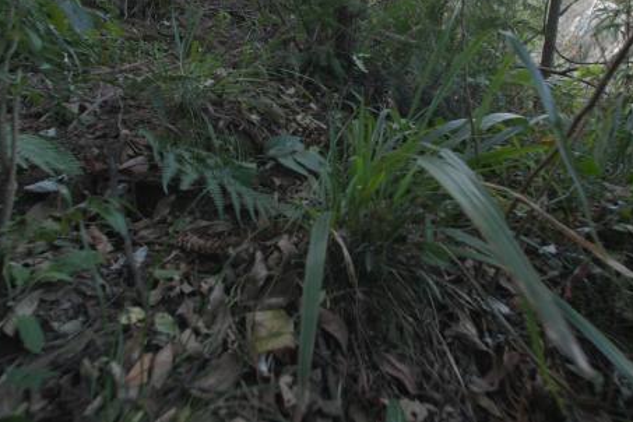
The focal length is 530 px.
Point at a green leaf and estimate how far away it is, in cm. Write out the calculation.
Location: (505, 248)
Edge pixels: (440, 150), (591, 373)
Apparent size = √((591 - 440)² + (373 - 150)²) = 269 px
True size ≈ 30.1 cm
Depth = focal length × true size / apparent size = 530 × 30.1 / 269 = 59.3 cm
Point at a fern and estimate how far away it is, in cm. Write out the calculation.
Location: (214, 179)
Edge pixels: (144, 133), (288, 213)
Apparent size = √((288 - 144)² + (213 - 133)²) = 165 px
True size ≈ 31.9 cm
Depth = focal length × true size / apparent size = 530 × 31.9 / 165 = 102.5 cm
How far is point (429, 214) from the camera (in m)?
0.894
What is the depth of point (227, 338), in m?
0.795
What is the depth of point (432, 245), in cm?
85.3
